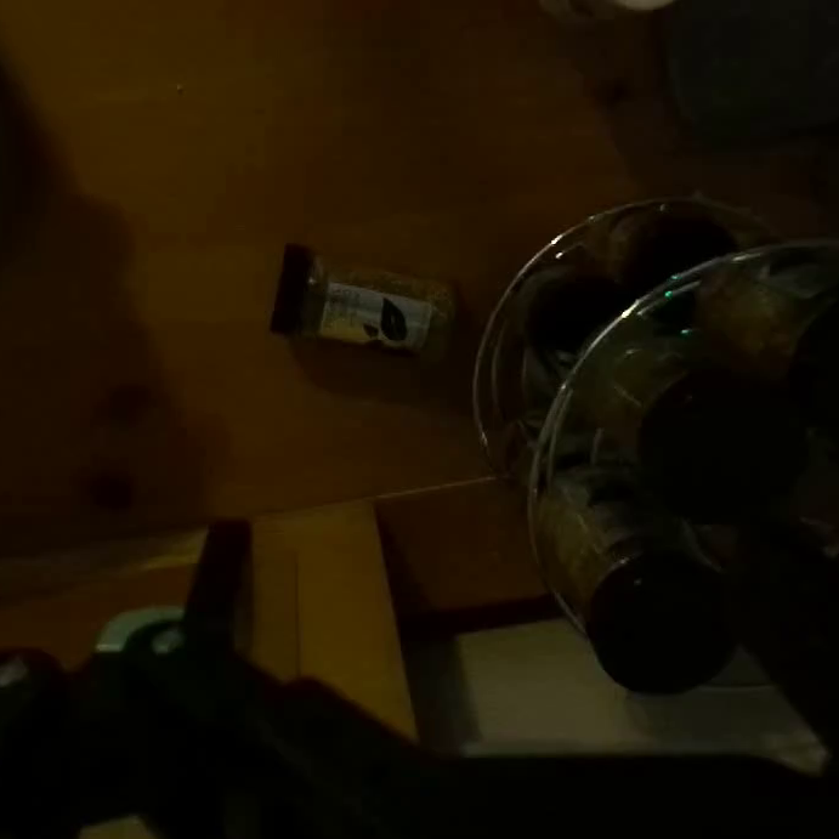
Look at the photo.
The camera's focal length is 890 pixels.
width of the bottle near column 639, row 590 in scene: 4 centimeters.
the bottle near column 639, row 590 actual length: 9 centimeters.
